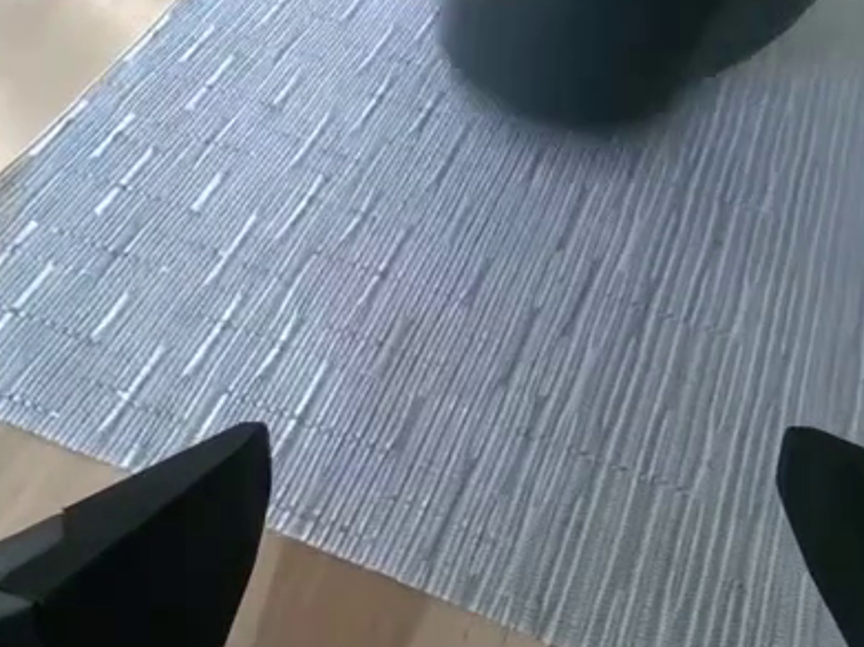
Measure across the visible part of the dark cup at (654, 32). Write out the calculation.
Real size ≈ 12.4 cm
Opposite edges: (443, 32), (781, 32)
Apparent size = 781 - 443 = 338 px
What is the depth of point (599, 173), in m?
0.261
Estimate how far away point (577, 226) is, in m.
0.248
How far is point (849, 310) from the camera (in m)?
0.235
